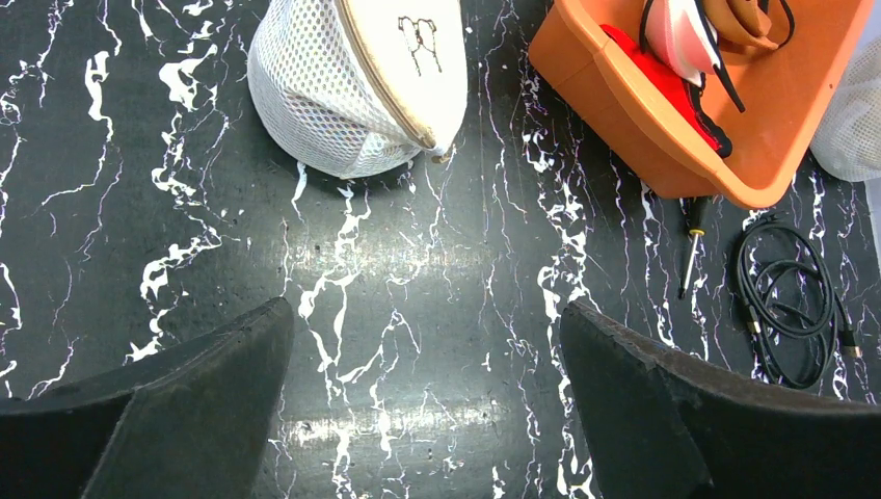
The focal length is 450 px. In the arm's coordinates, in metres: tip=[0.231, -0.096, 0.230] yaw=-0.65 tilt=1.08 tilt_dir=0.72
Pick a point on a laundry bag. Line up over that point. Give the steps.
Laundry bag: at (358, 77)
Where the gripper would land: (331, 320)
Error right in the image ≈ -0.009 m (as if seen from straight overhead; perspective puts the point's pixel right of the landing spot)
Error up in the image ≈ 0.131 m
Image right, in the arm's axes = (cos(yaw), sin(yaw)) = (cos(-0.65), sin(-0.65)) = (0.796, -0.605)
Image up, in the arm's axes = (-sin(yaw), cos(yaw)) = (0.605, 0.796)
Move = error right × image right + error up × image up = -0.009 × (0.796, -0.605) + 0.131 × (0.605, 0.796) = (0.072, 0.110) m
New position = tip + move = (0.231, -0.096) + (0.072, 0.110) = (0.303, 0.014) m
Distance to move = √(0.072² + 0.110²) = 0.131 m
Already lined up (within 0.02 m)? 0.131 ≥ 0.02, so no
